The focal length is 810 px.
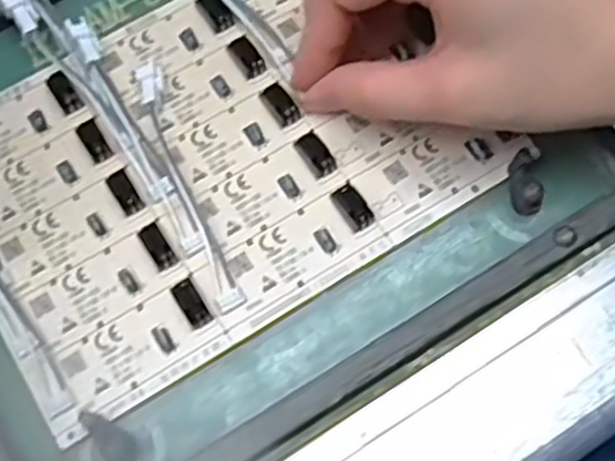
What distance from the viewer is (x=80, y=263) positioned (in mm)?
282

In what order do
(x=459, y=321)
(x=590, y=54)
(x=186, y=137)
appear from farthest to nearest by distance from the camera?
(x=186, y=137) → (x=459, y=321) → (x=590, y=54)

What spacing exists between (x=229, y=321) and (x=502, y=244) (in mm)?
99

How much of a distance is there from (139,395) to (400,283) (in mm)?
96

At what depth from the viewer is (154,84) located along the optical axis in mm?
295

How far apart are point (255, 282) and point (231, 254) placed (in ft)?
0.04

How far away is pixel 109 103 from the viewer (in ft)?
0.97

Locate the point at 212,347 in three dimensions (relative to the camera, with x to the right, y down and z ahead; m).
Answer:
(-0.032, 0.039, 0.272)

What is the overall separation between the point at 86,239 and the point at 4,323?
0.04m

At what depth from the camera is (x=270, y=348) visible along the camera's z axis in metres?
0.27

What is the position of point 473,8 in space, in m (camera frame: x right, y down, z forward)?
(0.048, -0.065, 0.238)

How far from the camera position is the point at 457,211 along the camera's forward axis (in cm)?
29.1

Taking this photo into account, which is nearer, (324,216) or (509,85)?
(509,85)

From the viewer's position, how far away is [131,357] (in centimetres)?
27.1

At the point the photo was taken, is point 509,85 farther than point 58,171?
No

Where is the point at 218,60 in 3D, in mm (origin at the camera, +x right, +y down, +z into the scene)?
(-34, -65, 308)

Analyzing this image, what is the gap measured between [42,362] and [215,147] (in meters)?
0.10

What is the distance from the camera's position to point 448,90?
0.829ft

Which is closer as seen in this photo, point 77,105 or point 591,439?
point 591,439

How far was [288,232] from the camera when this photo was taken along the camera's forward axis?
0.939ft

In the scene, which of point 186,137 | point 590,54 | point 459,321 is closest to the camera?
point 590,54

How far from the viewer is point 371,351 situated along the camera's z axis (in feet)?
0.87

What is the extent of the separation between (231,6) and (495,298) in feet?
0.48
